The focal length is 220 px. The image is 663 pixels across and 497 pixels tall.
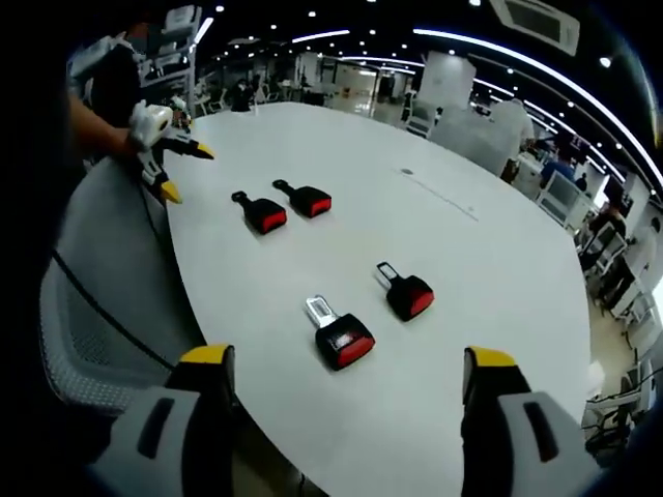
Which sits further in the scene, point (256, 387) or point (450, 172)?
point (450, 172)

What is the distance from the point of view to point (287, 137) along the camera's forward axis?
72.0 cm

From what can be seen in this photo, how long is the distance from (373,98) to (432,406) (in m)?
5.505

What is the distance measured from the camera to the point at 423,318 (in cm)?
26.1

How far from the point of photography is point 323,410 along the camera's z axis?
17.3cm

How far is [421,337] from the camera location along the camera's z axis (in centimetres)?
24.2

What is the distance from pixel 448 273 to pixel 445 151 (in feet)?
2.998

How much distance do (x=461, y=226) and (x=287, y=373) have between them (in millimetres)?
448

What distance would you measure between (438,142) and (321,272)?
114.3 centimetres

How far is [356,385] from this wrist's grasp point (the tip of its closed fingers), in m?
0.102

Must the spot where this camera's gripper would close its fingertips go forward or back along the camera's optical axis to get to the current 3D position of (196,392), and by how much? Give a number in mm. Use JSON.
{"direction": "back", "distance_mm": 65}

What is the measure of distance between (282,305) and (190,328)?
0.126 metres

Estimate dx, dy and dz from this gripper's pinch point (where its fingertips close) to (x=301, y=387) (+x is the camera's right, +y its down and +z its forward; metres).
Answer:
(-0.040, 0.072, 0.061)

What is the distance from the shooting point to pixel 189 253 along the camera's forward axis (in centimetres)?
28.4

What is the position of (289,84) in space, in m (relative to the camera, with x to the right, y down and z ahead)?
(-1.172, -4.056, 3.998)

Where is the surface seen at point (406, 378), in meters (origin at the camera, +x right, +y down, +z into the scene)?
(0.074, 0.136, 0.204)

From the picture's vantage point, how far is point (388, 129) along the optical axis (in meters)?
1.052

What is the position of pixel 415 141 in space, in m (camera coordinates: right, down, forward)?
(0.394, -0.573, 0.963)

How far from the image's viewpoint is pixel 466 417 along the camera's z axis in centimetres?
6.3

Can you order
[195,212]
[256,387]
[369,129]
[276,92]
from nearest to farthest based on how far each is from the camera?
[256,387] → [195,212] → [369,129] → [276,92]

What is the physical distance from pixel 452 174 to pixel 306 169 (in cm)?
53.1

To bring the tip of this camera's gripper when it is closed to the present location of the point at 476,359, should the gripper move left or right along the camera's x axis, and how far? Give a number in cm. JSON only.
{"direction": "right", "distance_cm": 6.4}

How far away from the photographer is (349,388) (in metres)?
0.192

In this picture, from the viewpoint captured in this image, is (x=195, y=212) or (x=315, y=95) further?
(x=315, y=95)

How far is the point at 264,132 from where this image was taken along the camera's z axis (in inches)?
30.12

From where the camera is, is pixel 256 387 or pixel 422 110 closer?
pixel 256 387

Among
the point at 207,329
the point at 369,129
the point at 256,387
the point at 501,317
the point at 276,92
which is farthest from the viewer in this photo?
the point at 276,92
